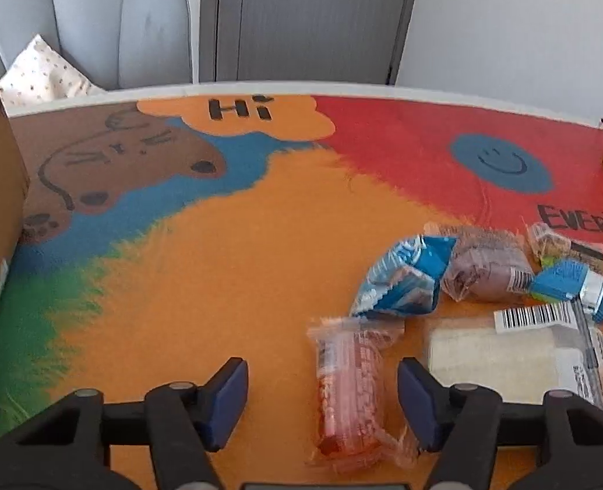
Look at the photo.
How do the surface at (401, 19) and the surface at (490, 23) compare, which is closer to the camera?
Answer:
surface at (490, 23)
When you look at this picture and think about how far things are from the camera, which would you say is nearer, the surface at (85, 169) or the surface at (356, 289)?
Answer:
surface at (356, 289)
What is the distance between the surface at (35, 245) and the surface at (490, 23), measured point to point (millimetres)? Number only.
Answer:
1332
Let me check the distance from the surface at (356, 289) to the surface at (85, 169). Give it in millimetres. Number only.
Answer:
190
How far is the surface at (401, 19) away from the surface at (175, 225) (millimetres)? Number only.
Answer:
1760
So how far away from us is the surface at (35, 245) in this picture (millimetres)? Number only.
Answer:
204
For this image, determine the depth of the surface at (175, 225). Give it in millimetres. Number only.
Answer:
226
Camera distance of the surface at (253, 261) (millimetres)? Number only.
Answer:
211
